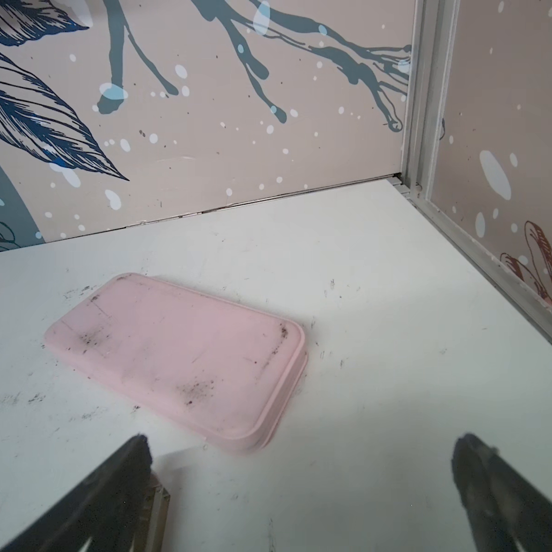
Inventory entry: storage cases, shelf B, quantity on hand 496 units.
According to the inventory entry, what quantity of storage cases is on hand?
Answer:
496 units
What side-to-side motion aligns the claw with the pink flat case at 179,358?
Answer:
Just about 8.3cm to the left.
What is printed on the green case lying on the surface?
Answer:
The case is pink rather than green, and it shows no print, only dark smudges.
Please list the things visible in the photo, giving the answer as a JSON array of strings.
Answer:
["flat case", "white surface", "patterned wall panels", "metal corner frame", "gripper fingers", "partly visible brown object"]
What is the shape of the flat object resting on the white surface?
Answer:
It is a rectangle with rounded corners.
